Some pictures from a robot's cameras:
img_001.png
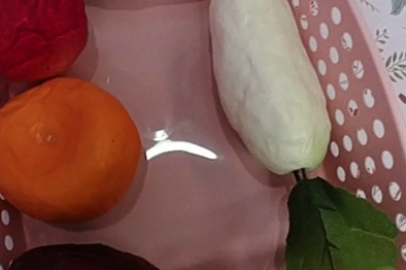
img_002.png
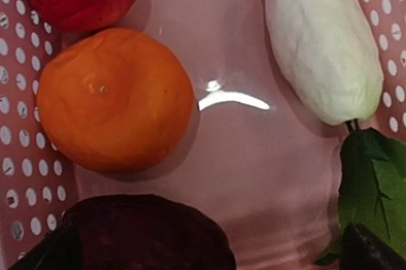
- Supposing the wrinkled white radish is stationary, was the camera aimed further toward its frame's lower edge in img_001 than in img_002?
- no
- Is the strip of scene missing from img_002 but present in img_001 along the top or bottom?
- top
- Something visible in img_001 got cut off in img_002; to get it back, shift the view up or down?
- up
